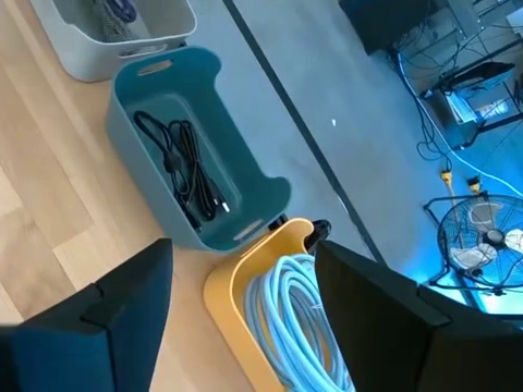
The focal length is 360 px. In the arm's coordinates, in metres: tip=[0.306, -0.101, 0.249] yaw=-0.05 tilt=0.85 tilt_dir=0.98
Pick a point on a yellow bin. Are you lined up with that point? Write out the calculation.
Yellow bin: at (248, 288)
Going straight down, the gripper lands at: (81, 296)
Error right in the picture ≈ 0.148 m
Error up in the picture ≈ 0.009 m
Picture right, in the arm's axes = (cos(yaw), sin(yaw)) = (cos(-0.05), sin(-0.05)) = (0.999, -0.050)
Picture up, in the arm's axes = (-sin(yaw), cos(yaw)) = (0.050, 0.999)
Move = error right × picture right + error up × picture up = 0.148 × (0.999, -0.050) + 0.009 × (0.050, 0.999) = (0.148, 0.002) m
Target = tip + move = (0.306, -0.101) + (0.148, 0.002) = (0.454, -0.099) m
Distance to move = √(0.148² + 0.002²) = 0.148 m
Lined up (within 0.02 m)? 0.148 ≥ 0.02, so no
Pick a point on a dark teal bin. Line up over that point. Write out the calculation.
Dark teal bin: at (184, 154)
Going straight down, the gripper lands at: (81, 296)
Error right in the picture ≈ 0.095 m
Error up in the picture ≈ 0.163 m
Picture right, in the arm's axes = (cos(yaw), sin(yaw)) = (cos(-0.05), sin(-0.05)) = (0.999, -0.050)
Picture up, in the arm's axes = (-sin(yaw), cos(yaw)) = (0.050, 0.999)
Move = error right × picture right + error up × picture up = 0.095 × (0.999, -0.050) + 0.163 × (0.050, 0.999) = (0.103, 0.158) m
Target = tip + move = (0.306, -0.101) + (0.103, 0.158) = (0.409, 0.057) m
Distance to move = √(0.103² + 0.158²) = 0.189 m
Lined up to begin with (within 0.02 m)? 0.189 ≥ 0.02, so no
